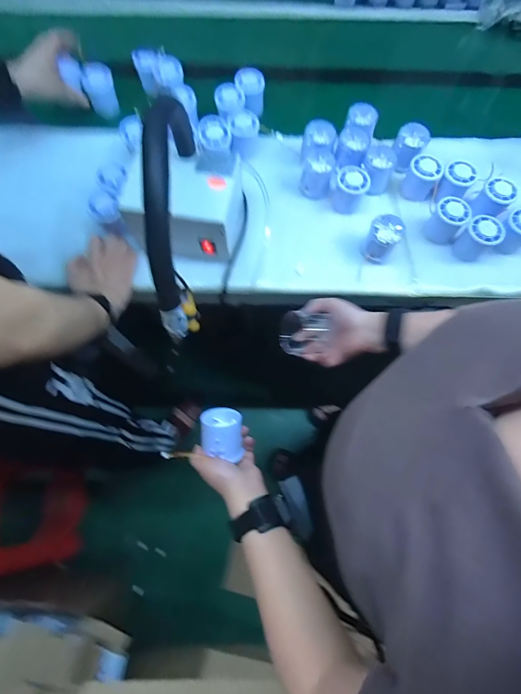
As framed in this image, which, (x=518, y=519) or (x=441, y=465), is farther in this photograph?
(x=441, y=465)

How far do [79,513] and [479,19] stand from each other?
1707mm

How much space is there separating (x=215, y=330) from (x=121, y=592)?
2.810ft

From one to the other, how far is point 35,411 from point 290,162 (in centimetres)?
60.9

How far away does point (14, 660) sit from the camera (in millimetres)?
682

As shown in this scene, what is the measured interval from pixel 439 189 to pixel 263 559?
0.637m

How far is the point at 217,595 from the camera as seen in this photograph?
43.12 inches

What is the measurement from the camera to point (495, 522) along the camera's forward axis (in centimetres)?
13.5

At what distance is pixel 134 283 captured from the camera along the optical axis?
21.79 inches

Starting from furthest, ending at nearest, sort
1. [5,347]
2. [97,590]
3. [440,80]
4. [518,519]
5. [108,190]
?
[97,590] > [440,80] > [108,190] > [5,347] > [518,519]

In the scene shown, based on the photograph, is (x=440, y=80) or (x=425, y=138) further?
(x=440, y=80)

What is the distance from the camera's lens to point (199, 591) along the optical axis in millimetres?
1097

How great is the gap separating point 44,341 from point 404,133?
666 millimetres

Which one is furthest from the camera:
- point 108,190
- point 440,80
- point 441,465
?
point 440,80

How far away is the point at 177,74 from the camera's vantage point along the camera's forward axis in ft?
2.137

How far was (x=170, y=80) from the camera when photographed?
2.146ft

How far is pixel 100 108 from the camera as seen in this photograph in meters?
0.682

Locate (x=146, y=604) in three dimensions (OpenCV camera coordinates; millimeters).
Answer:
(-350, 792, 1064)

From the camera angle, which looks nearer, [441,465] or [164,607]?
[441,465]

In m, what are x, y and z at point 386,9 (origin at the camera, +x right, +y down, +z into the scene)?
(0.308, -0.828, 0.811)

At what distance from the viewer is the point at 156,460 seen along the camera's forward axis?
1.126m

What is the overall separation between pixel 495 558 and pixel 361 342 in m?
0.327

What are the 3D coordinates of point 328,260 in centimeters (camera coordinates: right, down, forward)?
(11.8, -15.0, 57.9)
